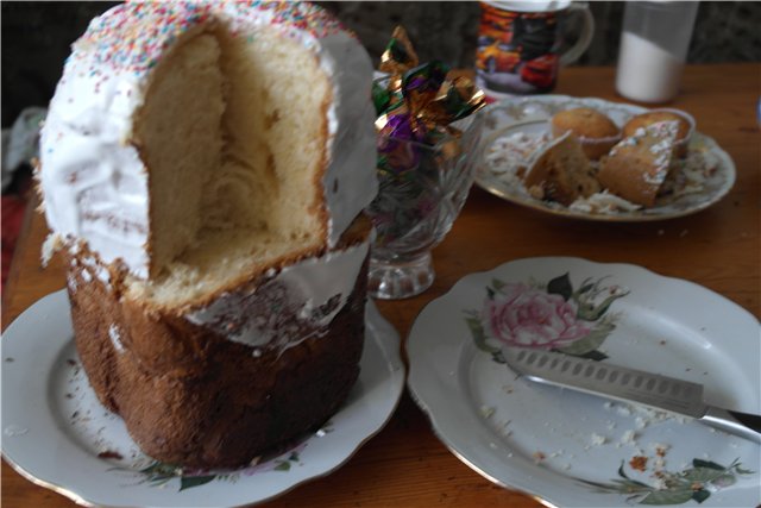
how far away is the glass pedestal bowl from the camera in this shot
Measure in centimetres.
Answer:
79.9
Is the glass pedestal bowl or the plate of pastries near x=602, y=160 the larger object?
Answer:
plate of pastries
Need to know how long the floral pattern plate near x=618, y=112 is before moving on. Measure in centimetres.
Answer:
20.4
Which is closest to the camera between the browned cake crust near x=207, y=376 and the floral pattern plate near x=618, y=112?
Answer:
browned cake crust
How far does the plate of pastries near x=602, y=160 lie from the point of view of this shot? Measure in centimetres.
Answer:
94.8
